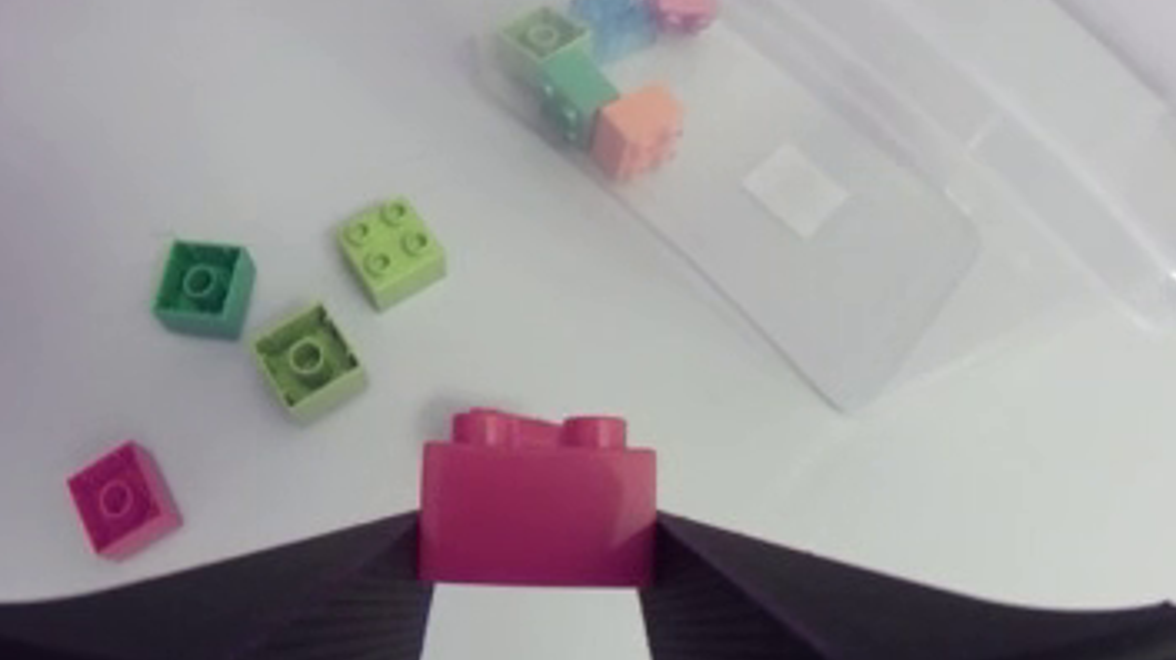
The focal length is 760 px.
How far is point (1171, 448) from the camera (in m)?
0.295
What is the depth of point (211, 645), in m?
0.045
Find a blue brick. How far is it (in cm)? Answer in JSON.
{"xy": [611, 5], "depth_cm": 22.1}
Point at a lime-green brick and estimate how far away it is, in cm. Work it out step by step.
Pixel: (388, 245)
Edge pixels: (370, 211), (416, 292)
Size in the image = sqrt((416 - 370)^2 + (292 - 211)^2) = 93 px
Actual size: about 3.7 cm
Distance from the camera = focal length * actual size / size in the image = 760 * 3.7 / 93 = 30.2 cm
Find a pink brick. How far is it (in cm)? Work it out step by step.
Pixel: (534, 485)
Edge pixels: (424, 495), (654, 504)
Size in the image = sqrt((654 - 424)^2 + (504 - 495)^2) = 230 px
Actual size: about 2.9 cm
Distance from the camera = focal length * actual size / size in the image = 760 * 2.9 / 230 = 9.6 cm
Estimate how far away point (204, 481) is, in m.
0.257
